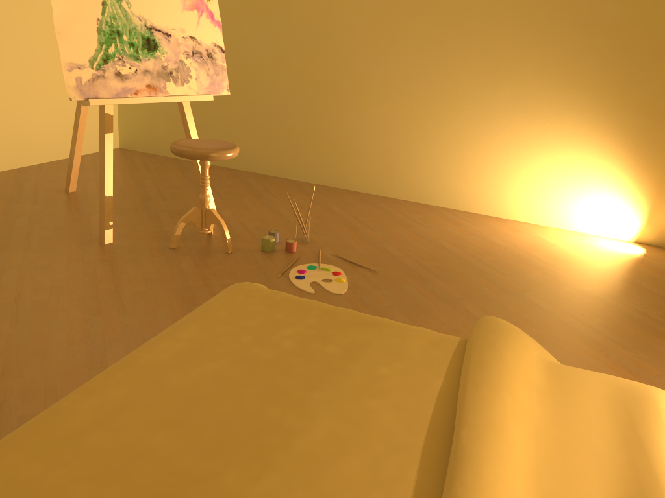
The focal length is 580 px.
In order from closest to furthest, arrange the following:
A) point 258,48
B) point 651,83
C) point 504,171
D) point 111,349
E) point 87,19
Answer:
point 111,349 < point 87,19 < point 651,83 < point 504,171 < point 258,48

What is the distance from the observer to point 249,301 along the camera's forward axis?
1.60m

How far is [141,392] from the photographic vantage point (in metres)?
1.17

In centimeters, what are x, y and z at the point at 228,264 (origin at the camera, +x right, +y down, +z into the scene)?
(-53, 8, 292)

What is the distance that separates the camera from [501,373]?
4.04 feet

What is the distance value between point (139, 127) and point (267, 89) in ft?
4.41

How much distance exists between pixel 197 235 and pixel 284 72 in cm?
180

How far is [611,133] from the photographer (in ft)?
12.3

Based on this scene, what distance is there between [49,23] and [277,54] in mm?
1711

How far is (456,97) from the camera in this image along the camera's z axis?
4.04 meters

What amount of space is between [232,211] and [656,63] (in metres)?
2.81

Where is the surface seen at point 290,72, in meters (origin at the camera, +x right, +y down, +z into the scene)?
(-0.32, -1.37, 4.44)

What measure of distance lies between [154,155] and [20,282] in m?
2.76

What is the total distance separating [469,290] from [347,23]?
233cm

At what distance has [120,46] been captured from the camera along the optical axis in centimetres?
294

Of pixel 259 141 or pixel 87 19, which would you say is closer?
pixel 87 19

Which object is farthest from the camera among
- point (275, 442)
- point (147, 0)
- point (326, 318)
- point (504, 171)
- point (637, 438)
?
point (504, 171)

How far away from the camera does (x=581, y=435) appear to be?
116 cm

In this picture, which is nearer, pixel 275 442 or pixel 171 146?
pixel 275 442

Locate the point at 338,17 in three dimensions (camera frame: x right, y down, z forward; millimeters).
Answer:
(40, -1687, 4185)

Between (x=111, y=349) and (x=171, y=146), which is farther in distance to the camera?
(x=171, y=146)

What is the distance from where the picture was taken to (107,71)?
2891 millimetres

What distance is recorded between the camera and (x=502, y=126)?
3987mm
